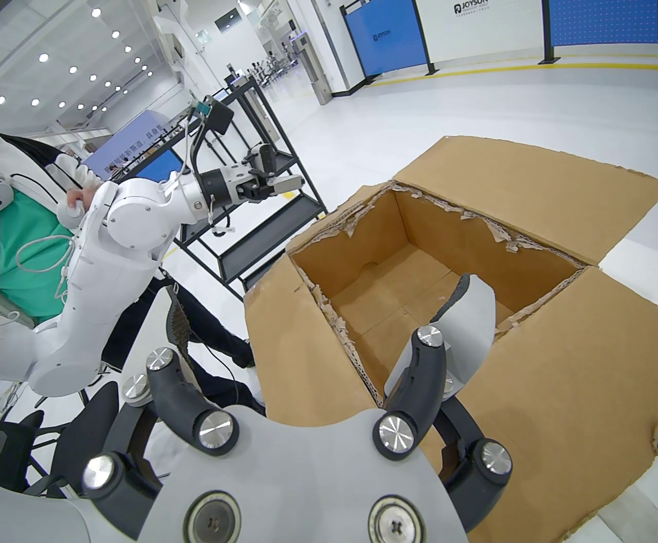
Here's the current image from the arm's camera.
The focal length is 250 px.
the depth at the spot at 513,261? Roughly 0.30 m.
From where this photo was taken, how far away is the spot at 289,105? Looks like 4.70 m.
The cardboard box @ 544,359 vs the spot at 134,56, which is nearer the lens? The closer one is the cardboard box @ 544,359.
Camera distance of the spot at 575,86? Close to 1.62 m.
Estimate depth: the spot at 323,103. Maybe 4.52 m.
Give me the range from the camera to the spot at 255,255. The depth is 1.53 m.
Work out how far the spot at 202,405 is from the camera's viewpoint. I'd say 0.07 m.
